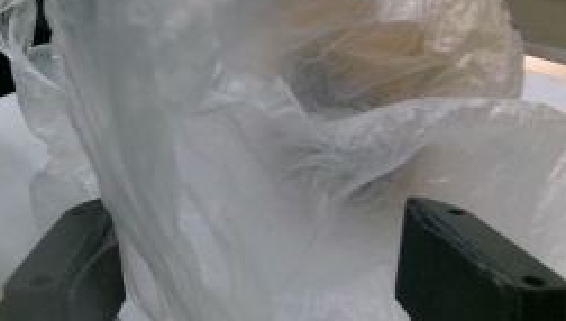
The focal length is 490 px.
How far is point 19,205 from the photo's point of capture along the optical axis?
1.242 ft

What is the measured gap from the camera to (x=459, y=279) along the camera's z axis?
8.1 cm

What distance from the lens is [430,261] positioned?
0.090 metres

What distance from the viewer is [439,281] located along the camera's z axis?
87mm

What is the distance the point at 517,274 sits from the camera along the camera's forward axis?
0.074 m
